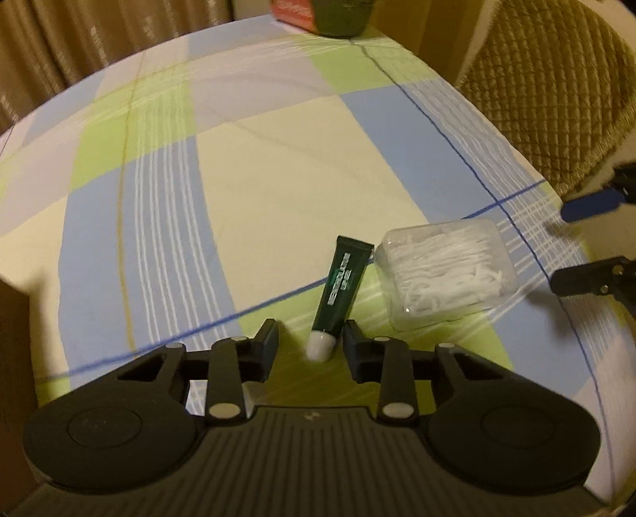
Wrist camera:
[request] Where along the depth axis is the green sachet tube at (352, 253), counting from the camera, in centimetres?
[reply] Estimated at 15.3 centimetres.
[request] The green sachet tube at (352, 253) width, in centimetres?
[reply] It measures about 1.7 centimetres.
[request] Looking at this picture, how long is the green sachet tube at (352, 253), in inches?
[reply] I'd guess 2.7 inches.
